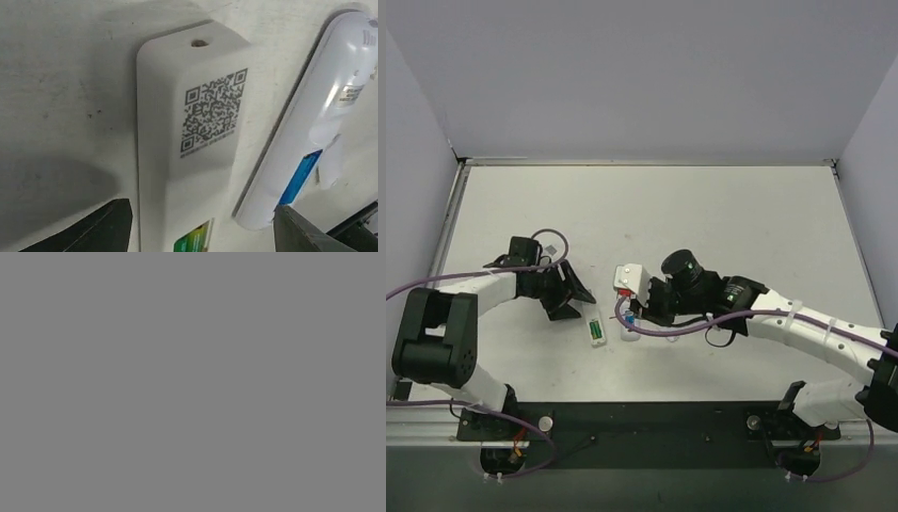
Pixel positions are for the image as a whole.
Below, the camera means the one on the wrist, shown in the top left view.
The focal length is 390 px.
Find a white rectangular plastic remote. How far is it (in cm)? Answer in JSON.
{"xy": [168, 173], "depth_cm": 13.3}
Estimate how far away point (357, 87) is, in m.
0.196
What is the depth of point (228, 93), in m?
0.126
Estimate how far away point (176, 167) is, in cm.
13.3
